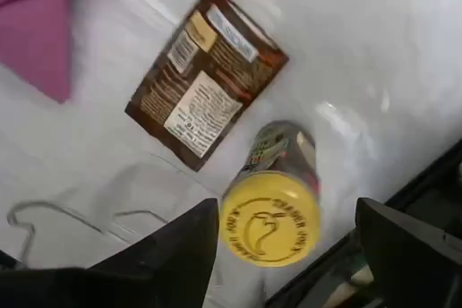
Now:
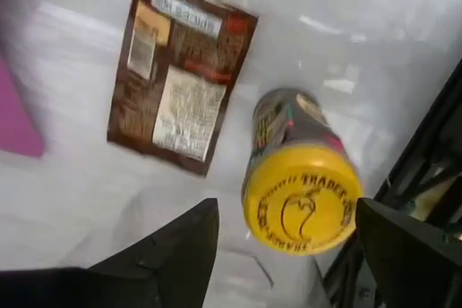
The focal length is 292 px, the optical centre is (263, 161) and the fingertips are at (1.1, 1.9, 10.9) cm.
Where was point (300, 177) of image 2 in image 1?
[273, 200]
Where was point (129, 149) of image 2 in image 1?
[139, 125]
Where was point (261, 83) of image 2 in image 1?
[274, 111]
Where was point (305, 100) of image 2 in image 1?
[304, 140]
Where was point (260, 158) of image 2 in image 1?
[248, 172]
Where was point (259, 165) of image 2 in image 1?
[245, 178]
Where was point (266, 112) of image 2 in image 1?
[268, 137]
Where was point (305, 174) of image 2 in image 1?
[278, 199]
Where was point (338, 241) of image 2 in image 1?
[286, 263]
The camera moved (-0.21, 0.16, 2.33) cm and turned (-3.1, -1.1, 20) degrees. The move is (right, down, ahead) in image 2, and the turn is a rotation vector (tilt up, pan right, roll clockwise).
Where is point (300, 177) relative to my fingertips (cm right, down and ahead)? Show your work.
In image 1: (273, 200)
Lens distortion: small
Corrected for the turn = (273, 200) rotated by (3.1, 1.1, -20) degrees = (288, 178)
Parallax in x = 288 - 300 = -12 px
Pixels from centre = 288 - 263 = 25 px
Depth = (focal length × move right - pixels from centre × move ahead) / parallax = (292 × (-0.21) - 25 × 2.33) / (-12) = (-61.32 - 58.25) / (-12) = -119.57 / (-12) = 10.0 cm
Right of the camera = (x - centre x) × depth / focal length = (300 - 263) × 10.0 / 292 = 1.3 cm
Down from the camera = (y - centre y) × depth / focal length = (177 - 161) × 10.0 / 292 = 0.5 cm
From the fingertips = (right, down, depth) - fingertips = (1.3, 0.5, 10.0) - (1.1, 1.9, 10.9) = (0.2, -1.4, -0.9) cm
Would the fingertips close on that exact spot? maybe
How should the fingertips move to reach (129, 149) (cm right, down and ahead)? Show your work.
In image 1: (139, 125)
Lens distortion: small
Corrected for the turn = (139, 125) rotated by (3.1, 1.1, -20) degrees = (137, 153)
Parallax in x = 137 - 129 = 8 px, too small to triangulate
Depth ≈ 22.0 cm
Right of the camera = (x - centre x) × depth / focal length = (129 - 263) × 22.0 / 292 = -10.1 cm
Down from the camera = (y - centre y) × depth / focal length = (149 - 161) × 22.0 / 292 = -0.9 cm
From the fingertips = (right, down, depth) - fingertips = (-10.1, -0.9, 22.0) - (1.1, 1.9, 10.9) = (-11.2, -2.8, 11.1) cm
Would the fingertips close on that exact spot? no
